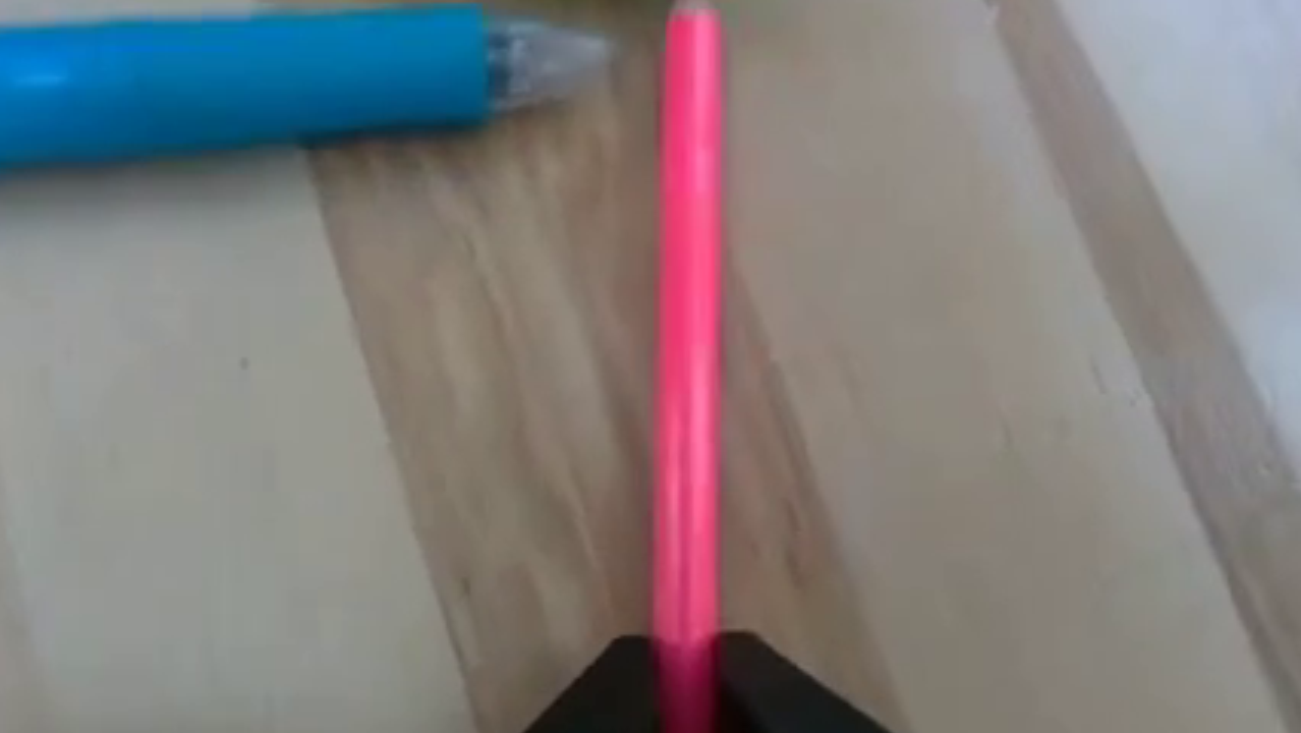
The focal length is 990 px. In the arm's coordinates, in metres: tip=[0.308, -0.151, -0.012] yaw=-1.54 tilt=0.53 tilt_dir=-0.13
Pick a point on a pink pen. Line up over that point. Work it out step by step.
Pink pen: at (688, 352)
Spot straight below the gripper: (690, 689)
Error right in the image ≈ -0.001 m
Error up in the image ≈ 0.036 m
Image right, in the arm's axes = (cos(yaw), sin(yaw)) = (cos(-1.54), sin(-1.54)) = (0.031, -1.000)
Image up, in the arm's axes = (-sin(yaw), cos(yaw)) = (1.000, 0.031)
Move = error right · image right + error up · image up = -0.001 · (0.031, -1.000) + 0.036 · (1.000, 0.031) = (0.036, 0.002) m
New position = tip + move = (0.308, -0.151) + (0.036, 0.002) = (0.344, -0.149) m
Length of the move = √(0.036² + 0.002²) = 0.036 m
Lined up already (within 0.02 m)? 0.036 ≥ 0.02, so no
